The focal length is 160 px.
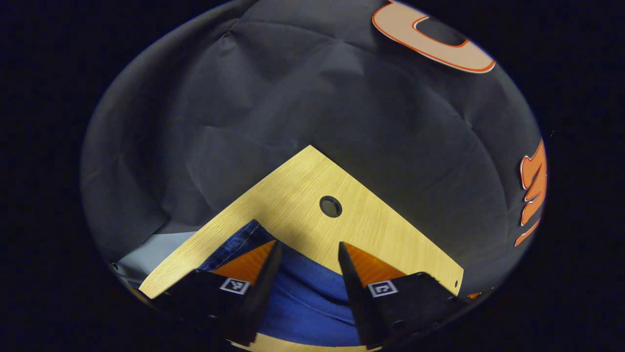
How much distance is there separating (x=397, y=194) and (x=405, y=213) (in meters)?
0.10

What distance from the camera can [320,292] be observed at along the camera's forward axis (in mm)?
211

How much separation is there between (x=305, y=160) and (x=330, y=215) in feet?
0.65

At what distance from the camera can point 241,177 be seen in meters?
0.60

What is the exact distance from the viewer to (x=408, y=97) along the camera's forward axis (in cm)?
22.2

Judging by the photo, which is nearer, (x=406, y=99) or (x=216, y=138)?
(x=406, y=99)

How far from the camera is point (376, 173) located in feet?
1.36

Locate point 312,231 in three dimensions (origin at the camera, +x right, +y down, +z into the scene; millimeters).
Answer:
(1, 121, 304)

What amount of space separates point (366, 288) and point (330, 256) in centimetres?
23.6

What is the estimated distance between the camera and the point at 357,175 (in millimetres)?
463

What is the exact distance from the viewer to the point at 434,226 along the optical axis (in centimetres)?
38.5

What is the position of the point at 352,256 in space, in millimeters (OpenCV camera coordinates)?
(35, 77, 116)

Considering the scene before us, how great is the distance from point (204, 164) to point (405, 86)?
27.97 inches

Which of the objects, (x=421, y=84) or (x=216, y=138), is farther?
(x=216, y=138)

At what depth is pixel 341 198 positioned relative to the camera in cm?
40.8

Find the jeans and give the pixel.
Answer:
(307, 297)

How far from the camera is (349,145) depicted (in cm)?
40.0

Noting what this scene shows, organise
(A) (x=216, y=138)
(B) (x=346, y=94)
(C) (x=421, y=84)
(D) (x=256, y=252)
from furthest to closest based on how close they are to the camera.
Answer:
(A) (x=216, y=138), (B) (x=346, y=94), (C) (x=421, y=84), (D) (x=256, y=252)
